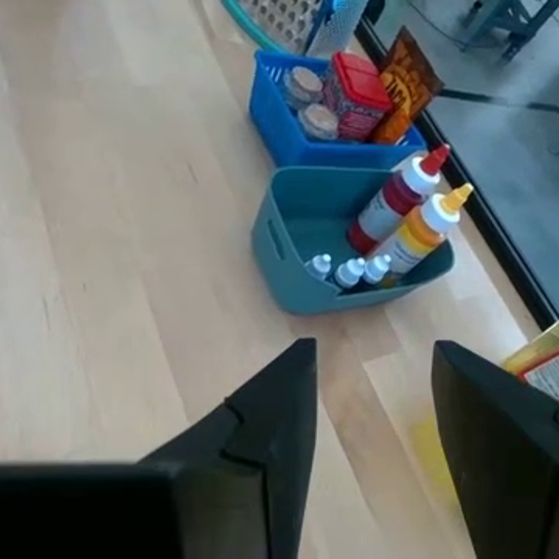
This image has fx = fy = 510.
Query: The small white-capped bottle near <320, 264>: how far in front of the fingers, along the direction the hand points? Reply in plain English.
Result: Only counting the approach direction, the small white-capped bottle near <320, 264> is forward of the fingertip plane by 243 mm.
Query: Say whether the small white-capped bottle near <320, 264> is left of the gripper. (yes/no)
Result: yes
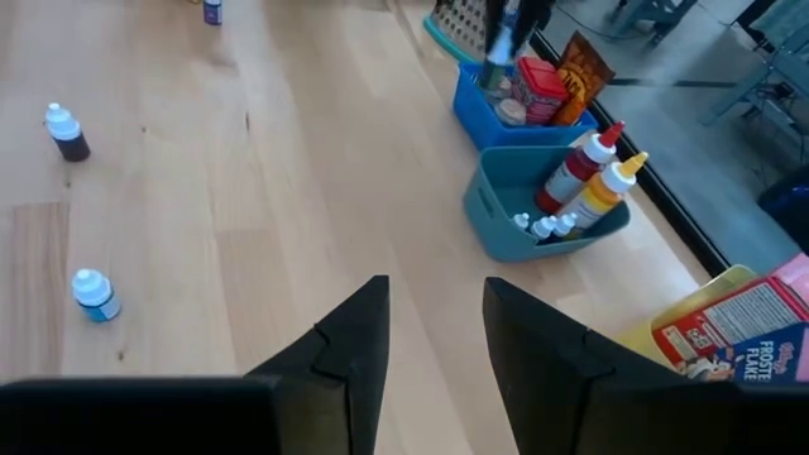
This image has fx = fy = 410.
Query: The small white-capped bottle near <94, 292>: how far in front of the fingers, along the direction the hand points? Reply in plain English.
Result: Only counting the approach direction, the small white-capped bottle near <94, 292> is forward of the fingertip plane by 113 mm.
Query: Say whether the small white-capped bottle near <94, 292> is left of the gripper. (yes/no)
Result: yes
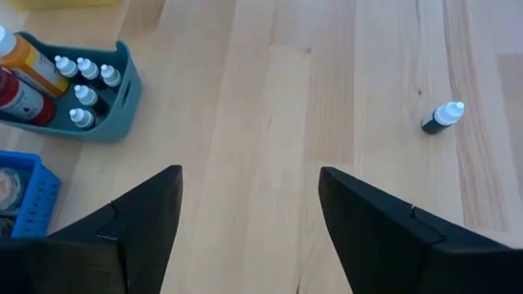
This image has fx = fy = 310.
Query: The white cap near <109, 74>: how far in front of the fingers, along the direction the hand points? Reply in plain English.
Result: Only counting the approach direction, the white cap near <109, 74> is forward of the fingertip plane by 217 mm.
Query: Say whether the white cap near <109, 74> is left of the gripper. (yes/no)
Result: yes
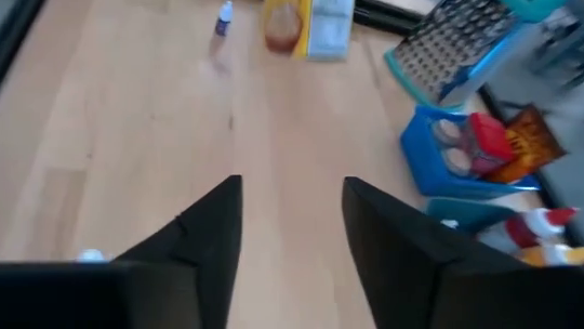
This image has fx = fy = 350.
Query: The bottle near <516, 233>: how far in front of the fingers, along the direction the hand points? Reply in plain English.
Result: Only counting the approach direction, the bottle near <516, 233> is forward of the fingertip plane by 207 mm.
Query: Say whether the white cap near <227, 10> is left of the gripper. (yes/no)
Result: yes
